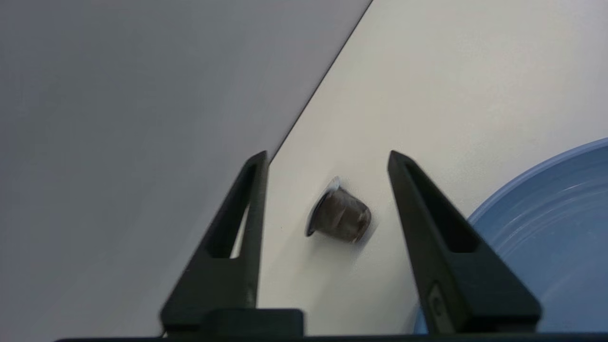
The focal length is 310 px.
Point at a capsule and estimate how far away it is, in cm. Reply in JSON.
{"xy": [339, 215], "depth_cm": 15.7}
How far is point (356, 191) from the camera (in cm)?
17.9
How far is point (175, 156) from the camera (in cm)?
16.6
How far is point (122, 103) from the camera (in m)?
0.141
